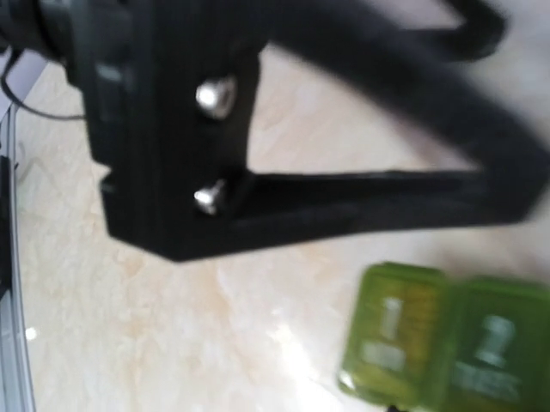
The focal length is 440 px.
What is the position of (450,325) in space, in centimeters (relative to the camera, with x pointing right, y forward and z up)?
(4.8, 11.0, -3.2)

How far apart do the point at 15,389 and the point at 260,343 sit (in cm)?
24.5

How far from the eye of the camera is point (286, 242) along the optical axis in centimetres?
8.8

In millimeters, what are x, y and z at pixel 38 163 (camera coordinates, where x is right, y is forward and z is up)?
(-230, 402, 43)

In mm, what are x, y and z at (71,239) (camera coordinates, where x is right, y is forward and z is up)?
(-146, 305, -25)

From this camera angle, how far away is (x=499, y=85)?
0.473 ft

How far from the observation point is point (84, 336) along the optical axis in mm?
257

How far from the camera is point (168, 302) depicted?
218 millimetres

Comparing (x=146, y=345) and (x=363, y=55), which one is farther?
(x=146, y=345)

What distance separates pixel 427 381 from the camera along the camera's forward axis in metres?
0.11

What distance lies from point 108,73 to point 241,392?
14.7 centimetres

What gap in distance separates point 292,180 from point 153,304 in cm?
15.9

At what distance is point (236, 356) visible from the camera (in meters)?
0.18

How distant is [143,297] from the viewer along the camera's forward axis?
0.23m

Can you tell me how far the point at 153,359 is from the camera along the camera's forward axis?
212 mm

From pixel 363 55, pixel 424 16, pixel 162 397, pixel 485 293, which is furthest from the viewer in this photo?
pixel 162 397

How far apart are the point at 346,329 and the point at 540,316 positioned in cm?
7.2

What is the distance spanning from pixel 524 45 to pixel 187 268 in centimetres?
17.8

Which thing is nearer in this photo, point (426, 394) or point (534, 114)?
point (426, 394)

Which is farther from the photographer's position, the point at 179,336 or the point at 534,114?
the point at 179,336

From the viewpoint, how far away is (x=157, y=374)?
20.7 centimetres

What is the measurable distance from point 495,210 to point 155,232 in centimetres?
6.6

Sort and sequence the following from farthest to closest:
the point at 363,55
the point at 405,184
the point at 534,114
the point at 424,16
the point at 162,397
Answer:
the point at 162,397 → the point at 424,16 → the point at 534,114 → the point at 405,184 → the point at 363,55
